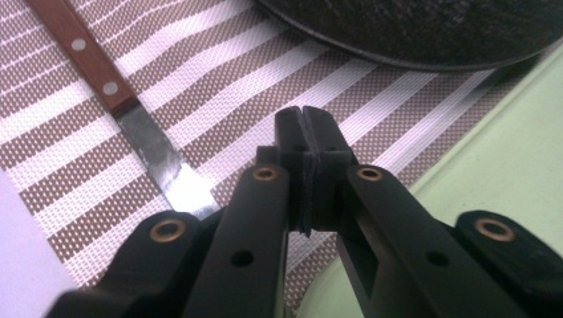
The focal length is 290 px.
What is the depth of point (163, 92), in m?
0.131
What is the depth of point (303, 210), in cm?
9.0
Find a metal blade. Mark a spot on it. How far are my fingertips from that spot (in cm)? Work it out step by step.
Where the fingertips would meet: at (294, 146), depth ≈ 10.8 cm
Metal blade: at (186, 188), depth ≈ 11.8 cm
Ahead = object depth − fingertip depth = 11.8 − 10.8 = 1.0 cm
Right of the fingertips ≈ -4.4 cm
Down from the fingertips ≈ 1.7 cm
Distance = √(ahead² + right² + down²) = √(1.0² + (-4.4)² + 1.7²) = 4.8 cm
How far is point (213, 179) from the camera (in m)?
0.120
